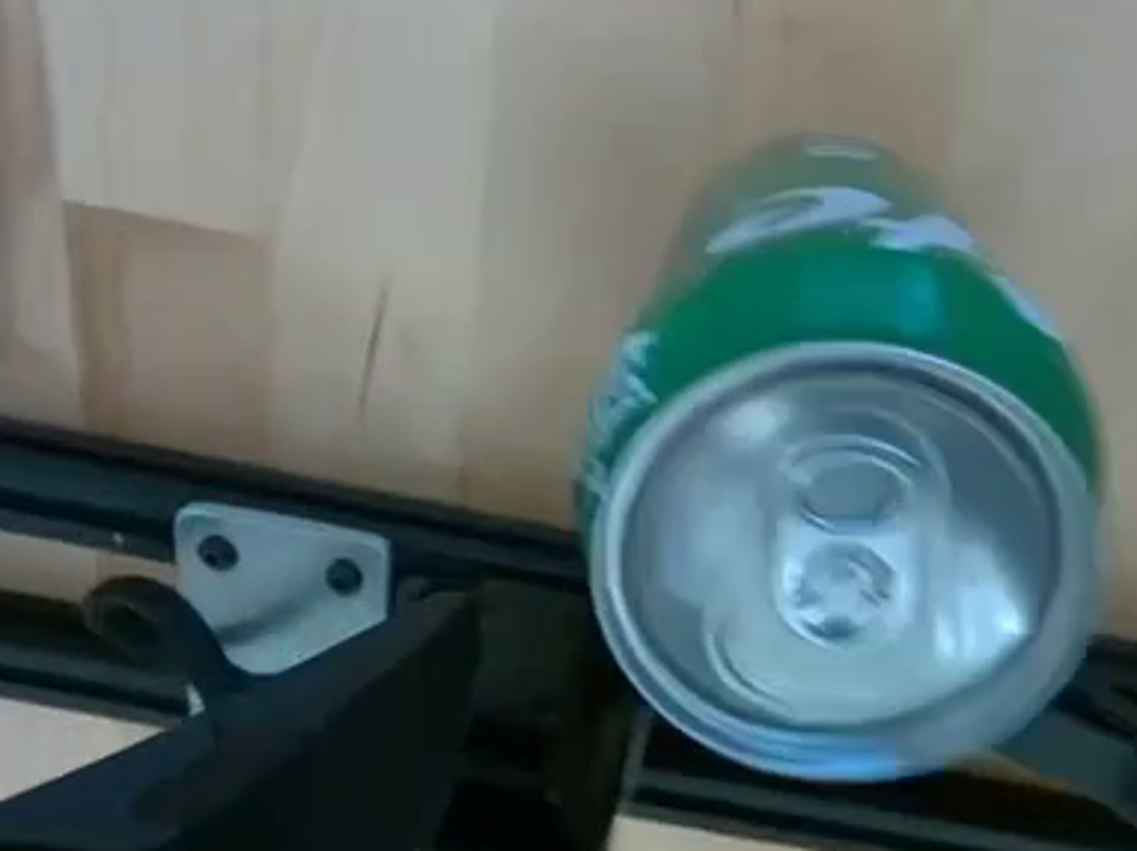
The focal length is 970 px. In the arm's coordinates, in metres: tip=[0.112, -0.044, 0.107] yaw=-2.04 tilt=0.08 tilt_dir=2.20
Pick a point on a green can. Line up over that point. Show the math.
Green can: at (840, 575)
Spot straight below the gripper: (801, 612)
Offset right in the picture ≈ 0.004 m
Offset up in the picture ≈ 0.005 m
Picture right, in the arm's axes = (cos(yaw), sin(yaw)) = (cos(-2.04), sin(-2.04)) = (-0.452, -0.892)
Picture up, in the arm's axes = (-sin(yaw), cos(yaw)) = (0.892, -0.452)
Move = offset right × picture right + offset up × picture up = 0.004 × (-0.452, -0.892) + 0.005 × (0.892, -0.452) = (0.003, -0.006) m
New position = tip + move = (0.112, -0.044) + (0.003, -0.006) = (0.115, -0.050) m
Distance to move = √(0.003² + (-0.006)²) = 0.007 m
Lined up before the move (within 0.02 m)? 0.007 < 0.02, so yes
